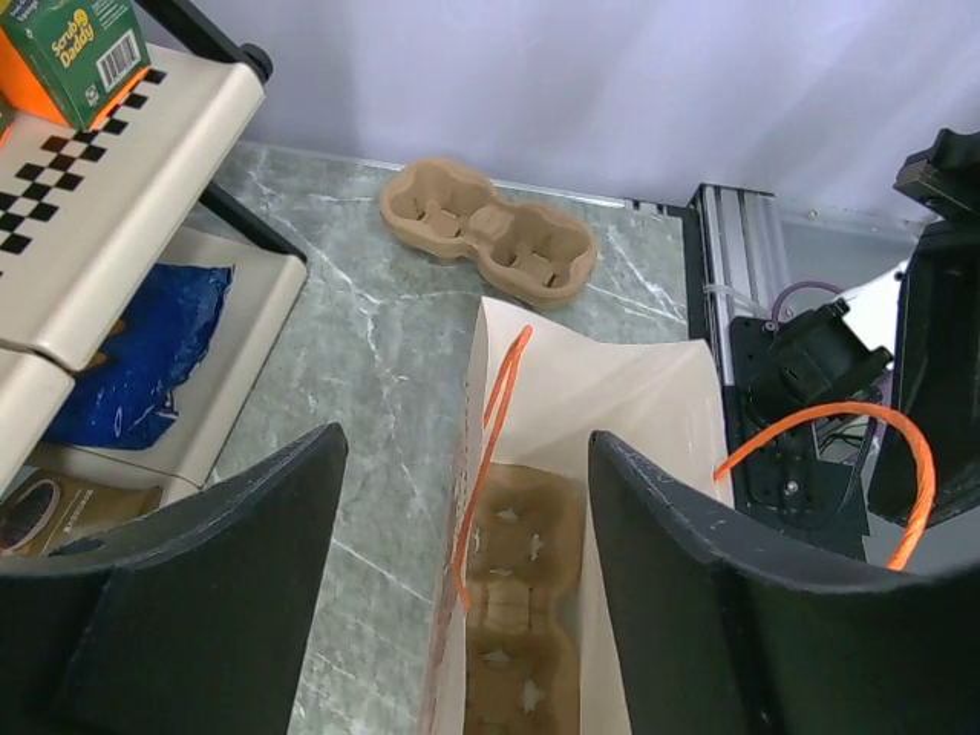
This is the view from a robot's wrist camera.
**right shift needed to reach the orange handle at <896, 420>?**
Yes.

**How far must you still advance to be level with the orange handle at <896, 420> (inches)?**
0.8 inches.

